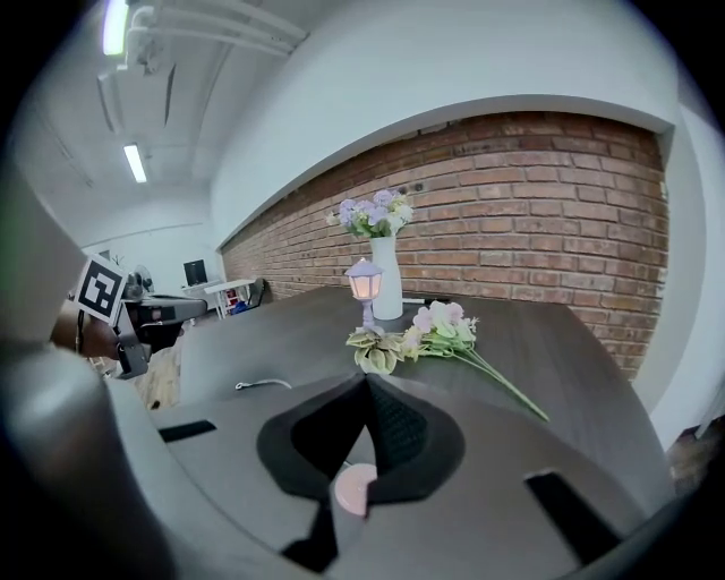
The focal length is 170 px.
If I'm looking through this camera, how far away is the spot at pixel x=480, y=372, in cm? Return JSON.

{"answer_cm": 24}

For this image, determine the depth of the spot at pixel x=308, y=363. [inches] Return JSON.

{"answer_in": 13}

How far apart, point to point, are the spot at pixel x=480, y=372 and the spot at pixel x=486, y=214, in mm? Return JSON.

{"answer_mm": 525}

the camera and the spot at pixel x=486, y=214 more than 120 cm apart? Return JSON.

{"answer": false}

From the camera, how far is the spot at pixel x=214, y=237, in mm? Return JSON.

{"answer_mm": 2933}

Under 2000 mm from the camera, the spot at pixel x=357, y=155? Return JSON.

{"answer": true}

